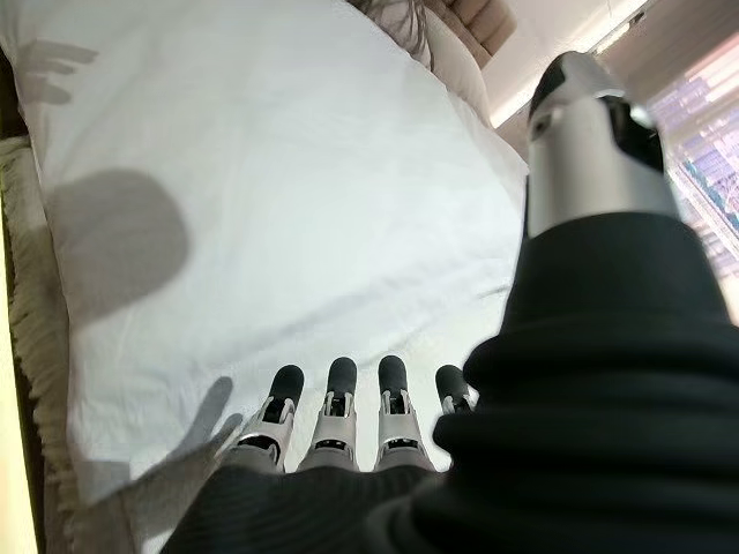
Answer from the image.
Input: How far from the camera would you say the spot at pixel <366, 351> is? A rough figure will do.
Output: Roughly 34 cm from the viewpoint.
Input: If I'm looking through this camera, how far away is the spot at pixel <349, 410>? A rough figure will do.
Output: The depth is 11 cm.
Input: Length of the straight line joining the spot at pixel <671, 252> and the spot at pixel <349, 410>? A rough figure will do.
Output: Roughly 9 cm.
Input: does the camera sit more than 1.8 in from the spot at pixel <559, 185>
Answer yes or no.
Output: Yes
